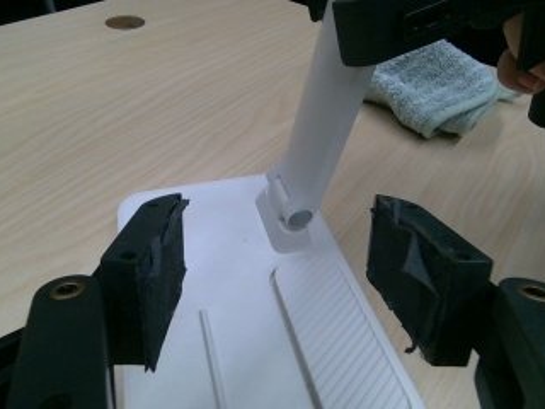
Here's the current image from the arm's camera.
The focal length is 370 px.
(1) If you stretched a string from pixel column 443, row 253 straight to the folded pale blue towel located at column 433, row 89, how long would it be?
Solution: About 0.310m.
(2) If you stretched a string from pixel column 133, row 210 straight to pixel column 155, row 82, how long would it be?
Solution: About 0.177m.
(3) If you stretched a string from pixel column 53, row 104 straight to pixel column 481, row 77, how long would it be?
Solution: About 0.373m.
(4) If you stretched a string from pixel column 0, row 72 straight to pixel column 368, row 368, how long would it be?
Solution: About 0.408m.
